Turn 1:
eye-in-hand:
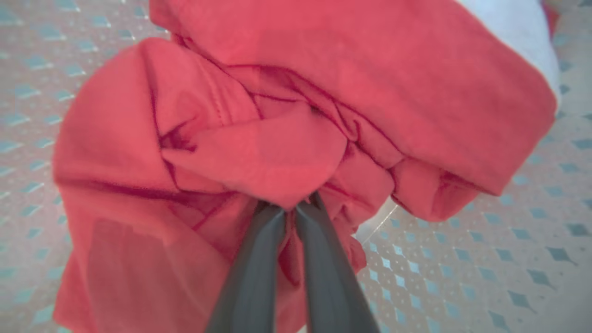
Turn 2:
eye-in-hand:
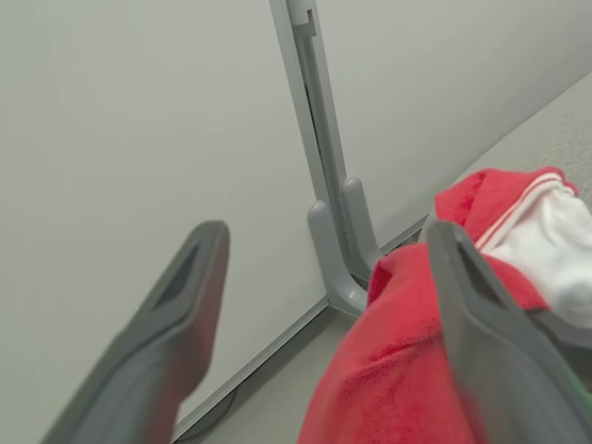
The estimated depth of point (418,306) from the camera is 12.7 cm.
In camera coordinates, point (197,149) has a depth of 61.6 cm.
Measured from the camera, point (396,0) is 76.9 cm away.
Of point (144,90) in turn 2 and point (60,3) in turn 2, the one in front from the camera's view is point (60,3) in turn 2.
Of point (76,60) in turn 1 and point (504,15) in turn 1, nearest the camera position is point (76,60) in turn 1.
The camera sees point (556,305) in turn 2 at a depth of 12.2 cm.
